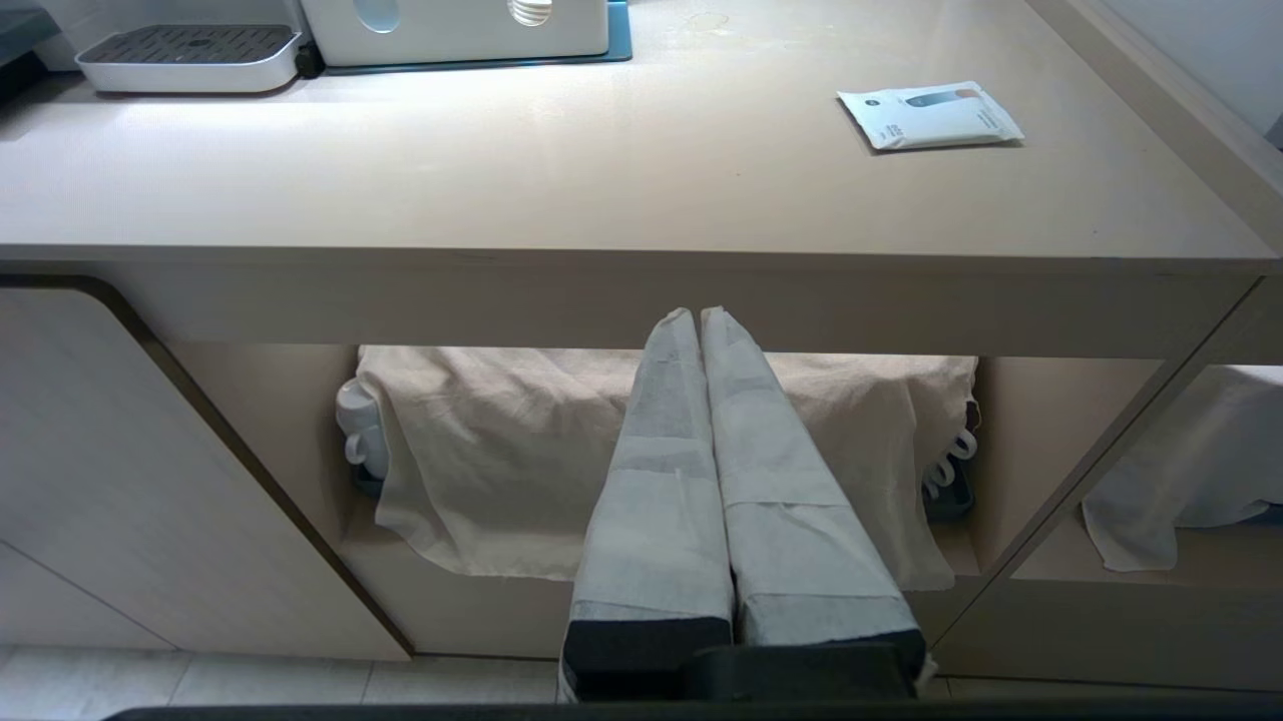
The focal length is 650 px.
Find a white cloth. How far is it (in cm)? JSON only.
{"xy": [1196, 479], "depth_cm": 73.6}
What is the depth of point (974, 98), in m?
0.537
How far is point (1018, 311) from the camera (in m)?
0.448
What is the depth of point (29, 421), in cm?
61.3
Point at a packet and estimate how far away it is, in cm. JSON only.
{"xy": [933, 116], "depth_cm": 52.3}
